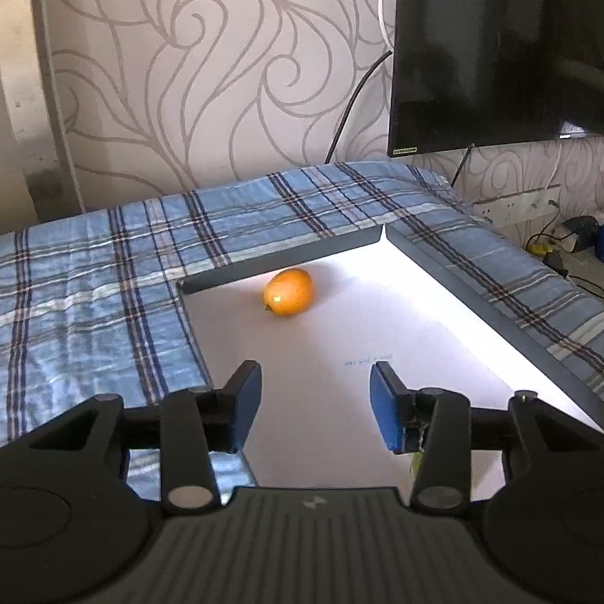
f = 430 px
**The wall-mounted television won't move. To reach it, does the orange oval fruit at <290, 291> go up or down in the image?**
Up.

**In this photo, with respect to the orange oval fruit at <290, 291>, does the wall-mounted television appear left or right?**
Right.

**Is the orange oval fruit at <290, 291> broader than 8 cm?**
No.

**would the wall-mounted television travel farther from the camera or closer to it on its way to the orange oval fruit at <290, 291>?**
Closer.

